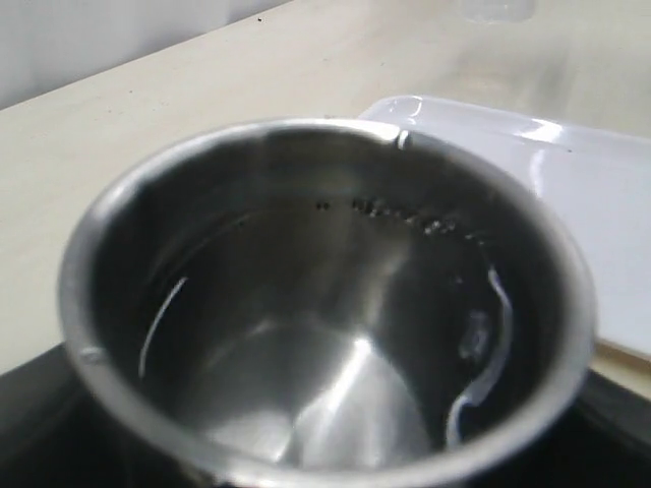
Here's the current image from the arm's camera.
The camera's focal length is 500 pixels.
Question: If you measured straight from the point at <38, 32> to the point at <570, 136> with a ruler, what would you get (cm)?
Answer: 41.2

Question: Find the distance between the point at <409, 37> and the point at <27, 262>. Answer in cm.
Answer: 44.2

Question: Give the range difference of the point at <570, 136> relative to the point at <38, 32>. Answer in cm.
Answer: -7.4

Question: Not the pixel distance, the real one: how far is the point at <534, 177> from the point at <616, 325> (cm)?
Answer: 11.6

